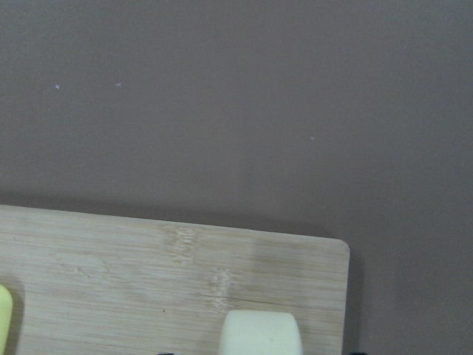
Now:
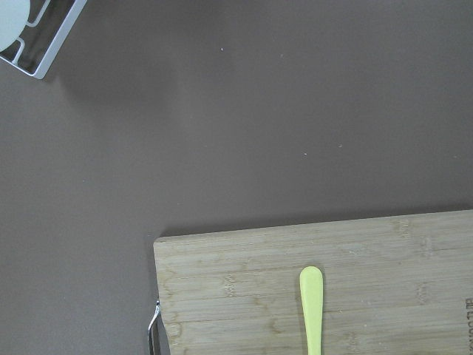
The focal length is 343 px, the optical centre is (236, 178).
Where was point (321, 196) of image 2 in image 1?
[69, 164]
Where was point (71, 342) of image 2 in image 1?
out of view
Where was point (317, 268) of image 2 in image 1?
[6, 290]
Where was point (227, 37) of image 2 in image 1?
out of view
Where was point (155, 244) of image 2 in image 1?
out of view
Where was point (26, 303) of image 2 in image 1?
out of view
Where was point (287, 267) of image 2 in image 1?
out of view
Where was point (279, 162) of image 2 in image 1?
[10, 92]
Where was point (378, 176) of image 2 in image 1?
[173, 147]
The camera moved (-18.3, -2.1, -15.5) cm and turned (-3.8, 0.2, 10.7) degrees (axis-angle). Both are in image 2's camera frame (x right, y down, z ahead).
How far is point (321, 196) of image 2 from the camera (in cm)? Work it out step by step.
Match in image 1: (69, 164)
Lens distortion: small
With the camera's turn undone = (69, 164) rotated by (3.8, -0.2, -10.7) degrees = (65, 173)
Shift in x = 65 - 321 = -256 px
Pixels from centre = 65 - 236 = -171 px
Depth = (focal length · move right - pixels from centre · move ahead) / shift = (343 · (-18.3) - (-171) · (-15.5)) / (-256) = (-6276.9 - 2650.5) / (-256) = -8927.4 / (-256) = 34.9 cm
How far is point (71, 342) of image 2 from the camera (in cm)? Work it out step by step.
Match in image 1: out of view, so can't triangulate
Estimated depth ≈ 36.2 cm
